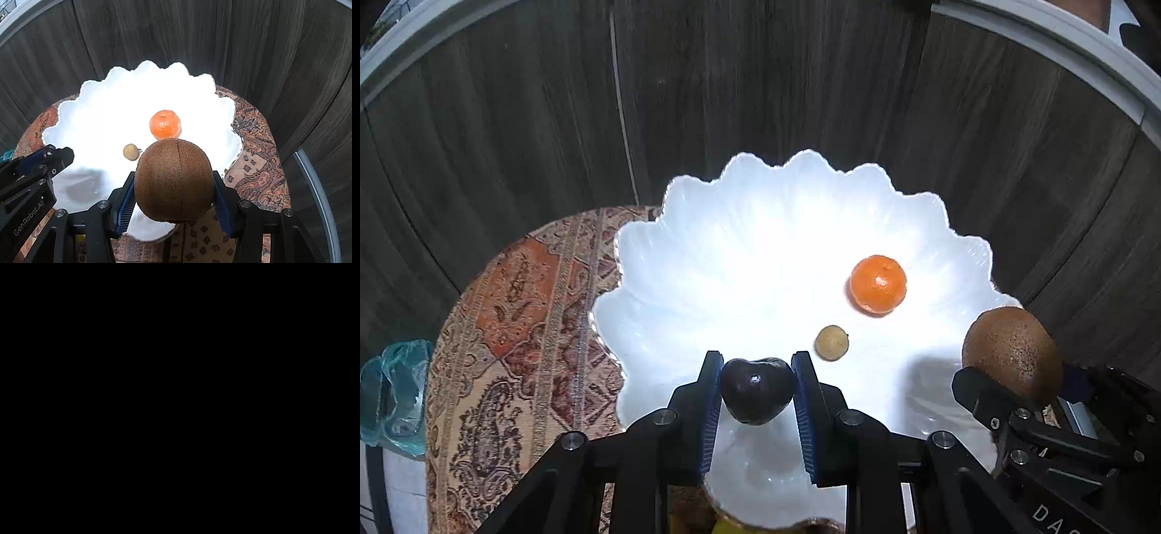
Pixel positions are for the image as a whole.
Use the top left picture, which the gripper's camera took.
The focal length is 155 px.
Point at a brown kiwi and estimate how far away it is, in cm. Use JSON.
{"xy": [174, 182], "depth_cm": 8.3}
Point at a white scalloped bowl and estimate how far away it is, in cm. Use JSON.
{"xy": [90, 111], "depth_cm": 25.8}
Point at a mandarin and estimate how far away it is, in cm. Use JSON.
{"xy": [165, 123], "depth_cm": 21.2}
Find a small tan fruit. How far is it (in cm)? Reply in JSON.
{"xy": [131, 151], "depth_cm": 20.8}
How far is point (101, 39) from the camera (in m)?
0.341
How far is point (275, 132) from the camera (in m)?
0.336
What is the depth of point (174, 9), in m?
0.325
